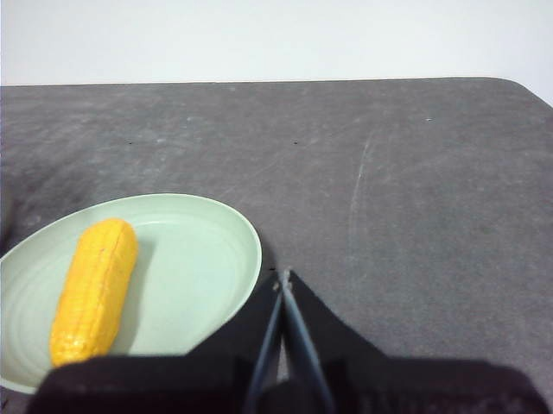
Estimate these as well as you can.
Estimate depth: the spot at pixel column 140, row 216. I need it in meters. 0.363 meters
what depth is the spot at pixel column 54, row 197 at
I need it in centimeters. 42.5 centimeters
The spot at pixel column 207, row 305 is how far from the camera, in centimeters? 28.1 centimeters
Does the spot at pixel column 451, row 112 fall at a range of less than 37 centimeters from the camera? No
